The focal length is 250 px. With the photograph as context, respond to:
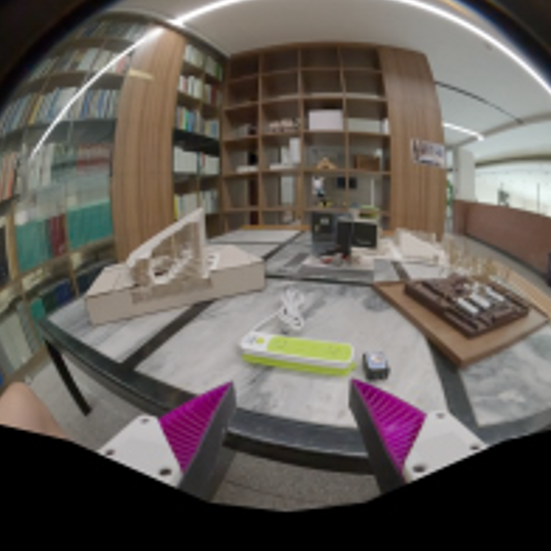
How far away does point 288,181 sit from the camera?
11.690ft

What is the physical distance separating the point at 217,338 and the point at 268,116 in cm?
361.0

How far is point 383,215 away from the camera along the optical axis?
2.844 meters

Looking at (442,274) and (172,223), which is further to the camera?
(172,223)

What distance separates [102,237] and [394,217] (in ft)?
9.713

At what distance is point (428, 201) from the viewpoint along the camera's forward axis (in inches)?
96.03

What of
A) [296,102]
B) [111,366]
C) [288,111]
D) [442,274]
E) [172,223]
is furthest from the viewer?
[288,111]

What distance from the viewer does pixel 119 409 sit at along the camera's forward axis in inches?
36.17

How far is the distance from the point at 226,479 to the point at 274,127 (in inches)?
133.70

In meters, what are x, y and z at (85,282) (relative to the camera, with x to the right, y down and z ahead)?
(-1.311, 0.025, 1.307)

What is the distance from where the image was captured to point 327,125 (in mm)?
2644

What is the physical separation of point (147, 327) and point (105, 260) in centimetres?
148.1

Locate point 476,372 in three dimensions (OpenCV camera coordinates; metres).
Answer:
(0.380, 0.179, 0.317)

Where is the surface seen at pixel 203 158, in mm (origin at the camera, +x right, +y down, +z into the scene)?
(-865, -1400, 2620)

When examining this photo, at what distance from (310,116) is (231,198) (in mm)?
1597

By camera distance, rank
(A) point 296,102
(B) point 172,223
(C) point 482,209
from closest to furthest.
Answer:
(B) point 172,223 < (A) point 296,102 < (C) point 482,209

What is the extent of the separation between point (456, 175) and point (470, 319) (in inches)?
285.82

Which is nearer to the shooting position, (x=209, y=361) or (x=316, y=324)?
(x=209, y=361)

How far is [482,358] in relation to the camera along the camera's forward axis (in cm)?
34.7

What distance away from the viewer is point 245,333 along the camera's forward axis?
52.0 centimetres

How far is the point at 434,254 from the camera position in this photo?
1068mm

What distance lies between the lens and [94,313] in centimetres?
52.3
